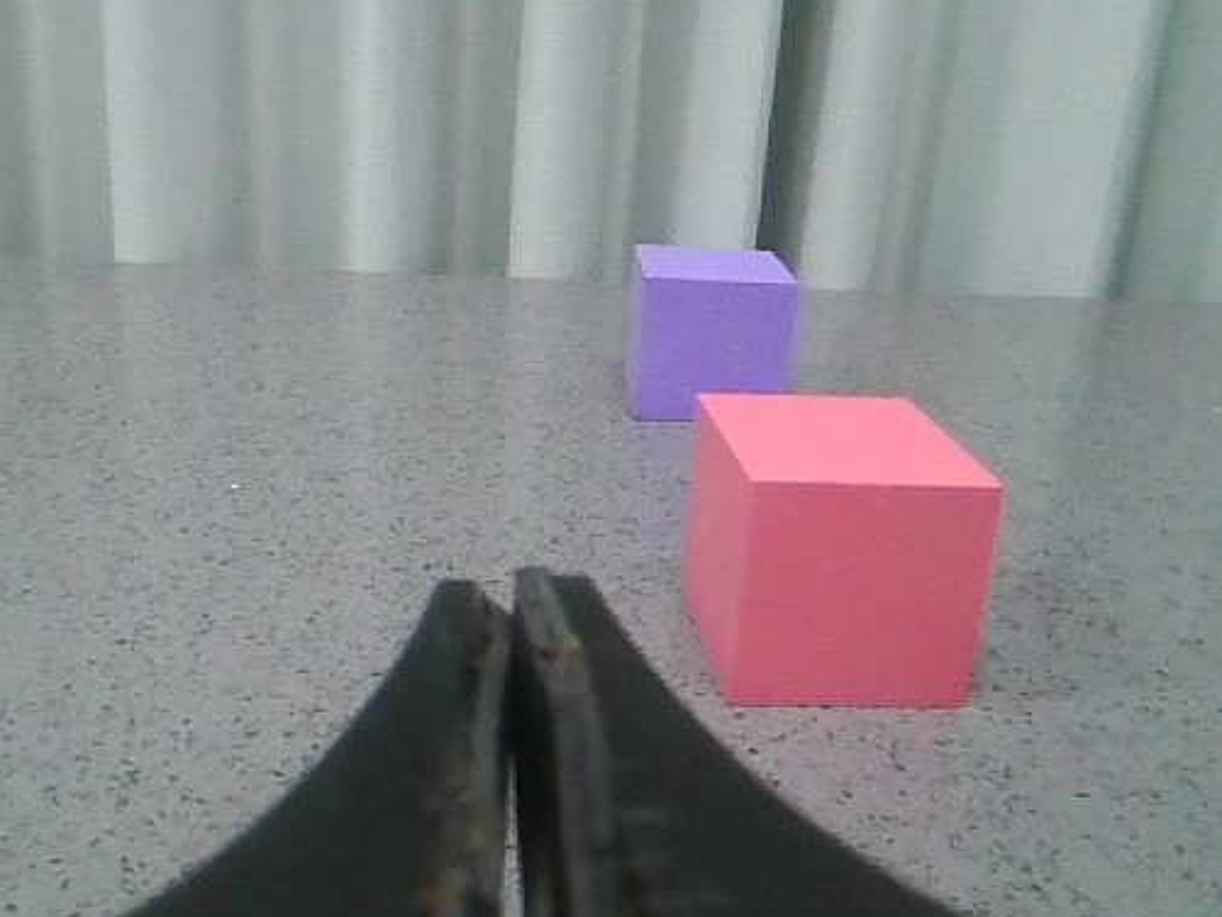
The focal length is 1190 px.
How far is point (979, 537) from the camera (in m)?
0.285
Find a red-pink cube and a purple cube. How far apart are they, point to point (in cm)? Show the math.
Red-pink cube: at (842, 523), depth: about 28.3 cm
Purple cube: at (713, 310), depth: about 47.3 cm
Gap across the image: about 6.2 cm
Depth gap = 47.3 - 28.3 = 19.0 cm
Distance = sqrt(gap across the image^2 + depth gap^2) = sqrt(6.2^2 + 19.0^2) = 20.0 cm
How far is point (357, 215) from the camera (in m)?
0.706
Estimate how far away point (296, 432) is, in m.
0.458
